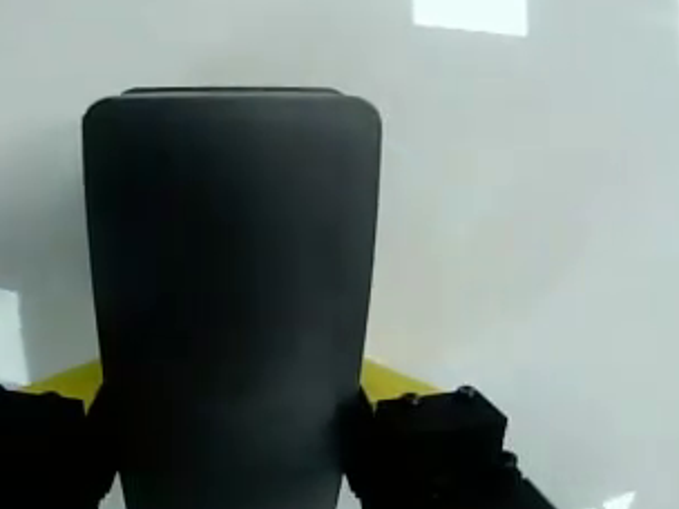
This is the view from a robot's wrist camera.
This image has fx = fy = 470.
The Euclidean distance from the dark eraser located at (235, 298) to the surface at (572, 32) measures 11.1 centimetres.
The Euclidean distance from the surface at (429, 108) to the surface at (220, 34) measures 5.3 centimetres.
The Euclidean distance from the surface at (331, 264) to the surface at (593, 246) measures 9.0 centimetres.
